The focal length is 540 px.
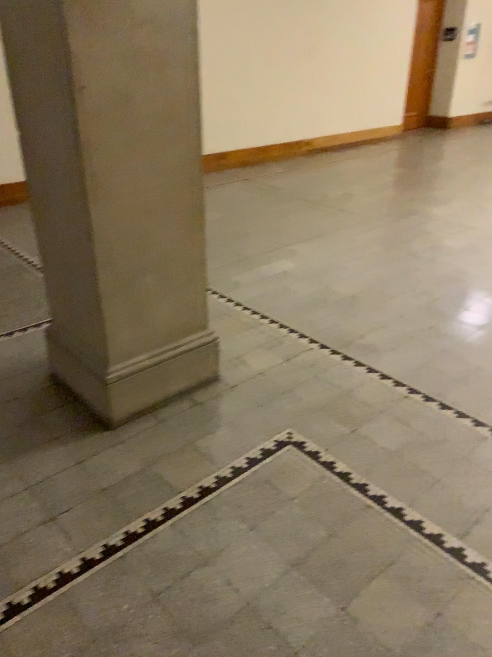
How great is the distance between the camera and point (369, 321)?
10.7 ft

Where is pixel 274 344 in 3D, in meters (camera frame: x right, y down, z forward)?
(0.16, 0.12, 3.00)

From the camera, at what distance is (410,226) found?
15.9 feet

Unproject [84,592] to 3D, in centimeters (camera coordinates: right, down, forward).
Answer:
(-49, 82, 164)

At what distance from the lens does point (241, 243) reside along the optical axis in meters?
4.42

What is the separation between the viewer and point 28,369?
275cm

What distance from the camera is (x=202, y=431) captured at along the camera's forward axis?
2342 mm

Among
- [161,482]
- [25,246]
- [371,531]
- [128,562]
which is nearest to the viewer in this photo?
[128,562]

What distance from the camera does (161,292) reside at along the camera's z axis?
7.57ft

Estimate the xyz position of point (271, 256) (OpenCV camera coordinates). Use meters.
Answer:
(0.21, -0.50, 4.18)

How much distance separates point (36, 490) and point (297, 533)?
972mm

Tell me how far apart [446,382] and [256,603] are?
152 cm

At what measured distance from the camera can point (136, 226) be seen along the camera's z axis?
82.8 inches

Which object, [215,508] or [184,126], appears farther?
[184,126]

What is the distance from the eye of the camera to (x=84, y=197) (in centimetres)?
206

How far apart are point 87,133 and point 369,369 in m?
1.73

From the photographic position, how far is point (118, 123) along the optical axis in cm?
190

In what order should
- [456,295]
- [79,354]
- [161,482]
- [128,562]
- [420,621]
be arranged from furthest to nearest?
[456,295]
[79,354]
[161,482]
[128,562]
[420,621]

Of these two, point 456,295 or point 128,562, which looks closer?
point 128,562

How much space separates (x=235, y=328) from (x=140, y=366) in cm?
91

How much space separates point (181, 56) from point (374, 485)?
172 cm

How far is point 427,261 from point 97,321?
280 centimetres

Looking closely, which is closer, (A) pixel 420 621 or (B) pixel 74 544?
(A) pixel 420 621
